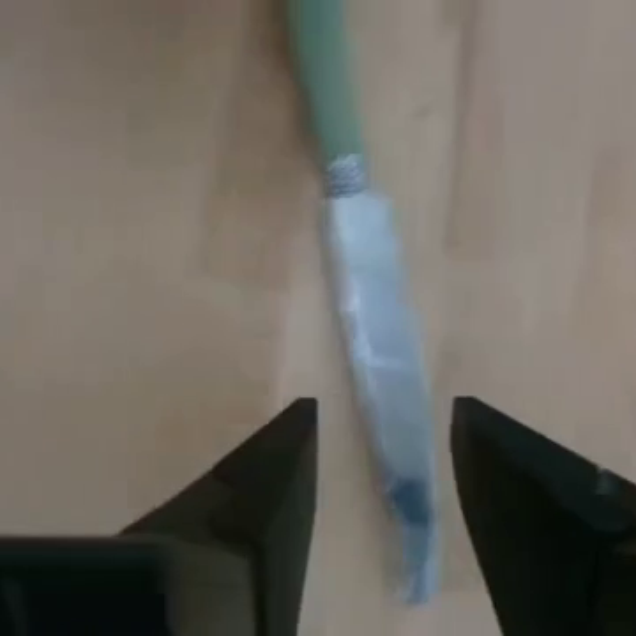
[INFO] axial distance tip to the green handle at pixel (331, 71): 86 millimeters.
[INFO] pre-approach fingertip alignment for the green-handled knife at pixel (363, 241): Left by 1 millimeter, then up by 19 millimeters.
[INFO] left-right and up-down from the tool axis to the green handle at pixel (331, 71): The gripper should go 10 millimeters to the left and 65 millimeters up.
